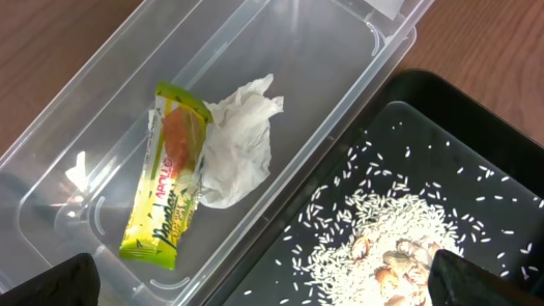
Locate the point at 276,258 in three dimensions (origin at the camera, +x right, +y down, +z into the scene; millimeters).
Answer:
(3, 83, 261)

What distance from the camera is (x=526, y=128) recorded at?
281 mm

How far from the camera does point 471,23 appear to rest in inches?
11.93

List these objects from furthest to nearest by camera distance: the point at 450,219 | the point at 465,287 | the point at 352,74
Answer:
the point at 352,74 > the point at 450,219 > the point at 465,287

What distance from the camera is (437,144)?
0.277 meters

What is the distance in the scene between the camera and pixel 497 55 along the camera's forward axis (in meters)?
0.296

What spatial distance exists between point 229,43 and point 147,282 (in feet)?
0.705

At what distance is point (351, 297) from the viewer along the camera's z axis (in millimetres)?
253

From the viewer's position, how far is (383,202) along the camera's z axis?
268mm

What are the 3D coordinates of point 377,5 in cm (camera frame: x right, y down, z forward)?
(8.8, -12.2, 28.5)

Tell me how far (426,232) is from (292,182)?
0.360 ft

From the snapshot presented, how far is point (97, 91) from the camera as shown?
0.211 metres

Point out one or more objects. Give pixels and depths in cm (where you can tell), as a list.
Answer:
- black tray (509, 182): 26.9 cm
- clear tub (52, 151)
- snack wrapper (172, 182): 23.6 cm
- tissue (238, 144): 25.4 cm

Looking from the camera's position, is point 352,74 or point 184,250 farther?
point 352,74

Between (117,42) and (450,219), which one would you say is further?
(450,219)

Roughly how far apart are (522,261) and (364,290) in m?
0.120

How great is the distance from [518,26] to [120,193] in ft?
1.218

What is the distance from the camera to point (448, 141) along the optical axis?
0.277m
